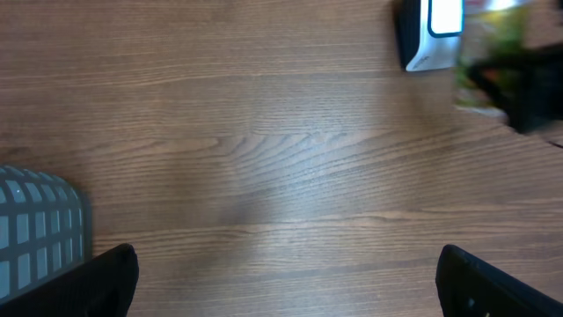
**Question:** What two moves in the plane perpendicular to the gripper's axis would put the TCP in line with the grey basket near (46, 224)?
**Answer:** left: 23.5 cm, down: 10.9 cm

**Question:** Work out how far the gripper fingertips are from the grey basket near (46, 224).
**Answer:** around 30.1 cm

